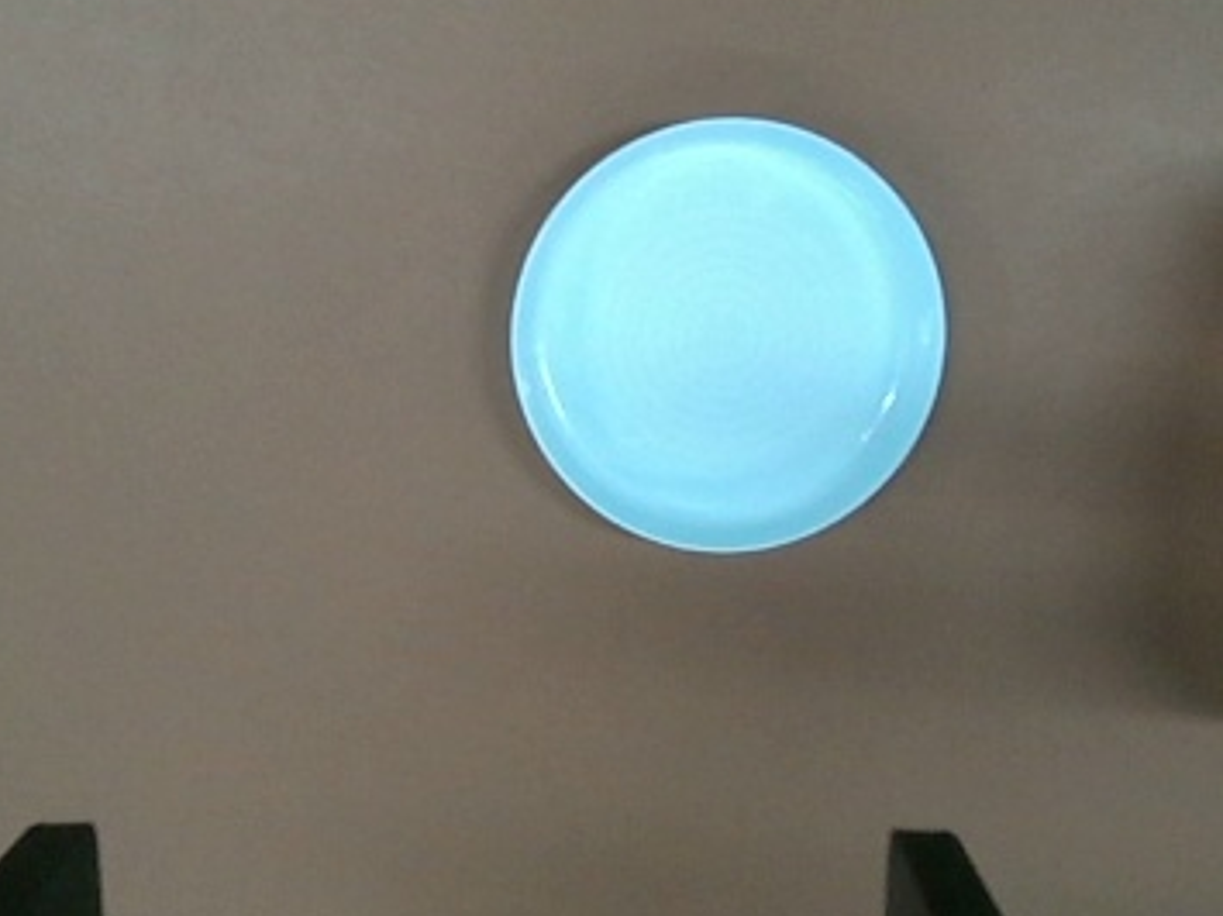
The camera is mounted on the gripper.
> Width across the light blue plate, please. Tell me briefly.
It's about 0.184 meters across.
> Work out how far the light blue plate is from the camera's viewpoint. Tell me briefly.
Looks like 0.581 meters.
